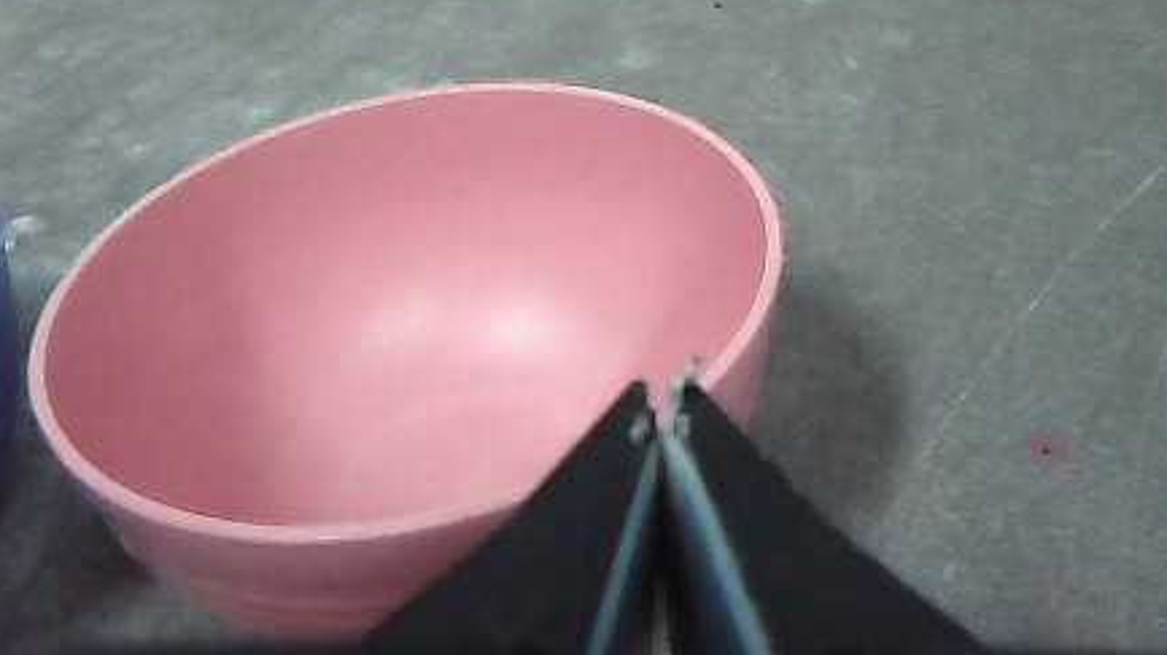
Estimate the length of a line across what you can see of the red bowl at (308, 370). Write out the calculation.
Physical size ≈ 14.5 cm
Edge pixels: (93, 500), (732, 146)
Size in pixels = √((732 − 93)² + (500 − 146)²) = 731 px
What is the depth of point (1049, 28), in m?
0.48
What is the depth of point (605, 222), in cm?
31.0
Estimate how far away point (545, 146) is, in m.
0.31
